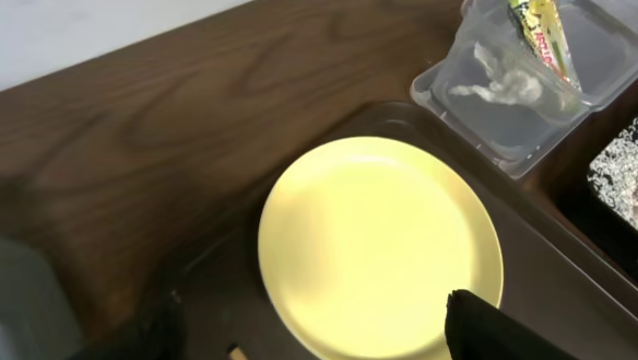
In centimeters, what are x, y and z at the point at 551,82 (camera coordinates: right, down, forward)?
(21.2, -8.9, 32.7)

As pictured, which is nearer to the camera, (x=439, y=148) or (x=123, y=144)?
(x=123, y=144)

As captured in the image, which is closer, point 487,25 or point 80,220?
point 80,220

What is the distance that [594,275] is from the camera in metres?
0.302

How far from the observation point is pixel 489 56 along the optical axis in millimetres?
322

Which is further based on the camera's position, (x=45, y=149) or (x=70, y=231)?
(x=45, y=149)

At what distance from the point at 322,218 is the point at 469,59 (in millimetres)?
199

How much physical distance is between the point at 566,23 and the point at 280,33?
36.8 cm

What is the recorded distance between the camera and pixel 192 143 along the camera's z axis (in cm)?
30.4

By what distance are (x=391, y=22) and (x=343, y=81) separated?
0.387 ft

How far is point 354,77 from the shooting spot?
0.369 m

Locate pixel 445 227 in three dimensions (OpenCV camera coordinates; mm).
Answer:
(104, 39, 295)

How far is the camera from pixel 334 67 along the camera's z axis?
0.372 m

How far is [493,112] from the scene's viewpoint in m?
0.360

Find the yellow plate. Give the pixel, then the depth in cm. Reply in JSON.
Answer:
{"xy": [379, 256], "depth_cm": 27.8}

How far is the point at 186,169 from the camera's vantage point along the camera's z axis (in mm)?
292

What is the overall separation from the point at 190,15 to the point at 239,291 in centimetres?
28.6

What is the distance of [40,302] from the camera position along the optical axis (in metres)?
0.199
